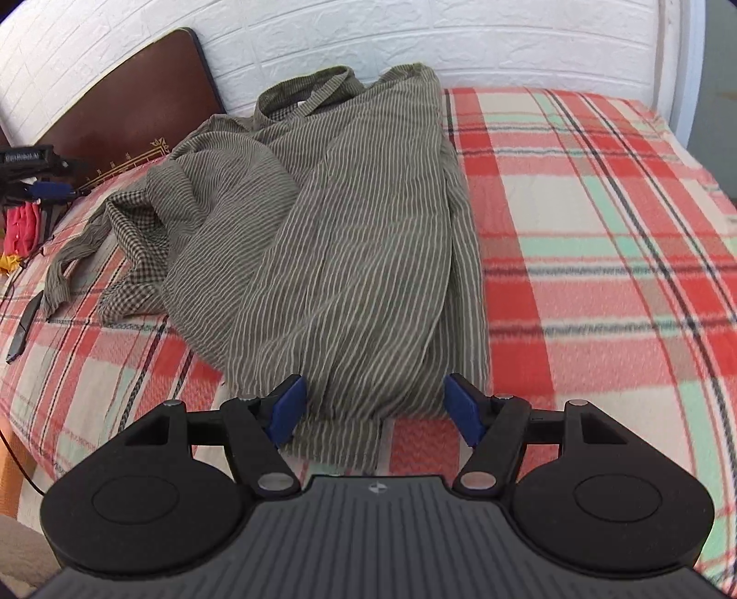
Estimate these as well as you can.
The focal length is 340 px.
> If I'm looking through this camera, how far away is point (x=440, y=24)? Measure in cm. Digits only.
38.5
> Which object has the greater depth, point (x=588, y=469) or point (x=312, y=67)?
point (x=312, y=67)
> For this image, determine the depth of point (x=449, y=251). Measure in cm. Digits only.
21.0
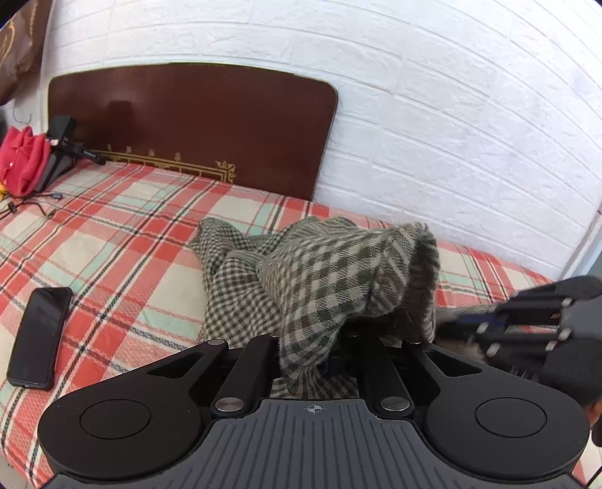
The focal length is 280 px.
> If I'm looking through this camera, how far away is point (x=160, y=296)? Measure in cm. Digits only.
29.9
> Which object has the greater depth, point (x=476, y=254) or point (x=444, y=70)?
point (x=476, y=254)
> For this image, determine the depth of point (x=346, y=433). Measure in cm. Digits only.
5.0
